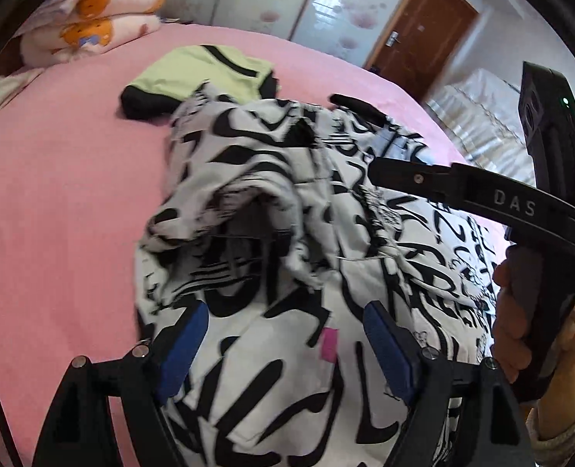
the small pink tag camera depth:
19.4 cm
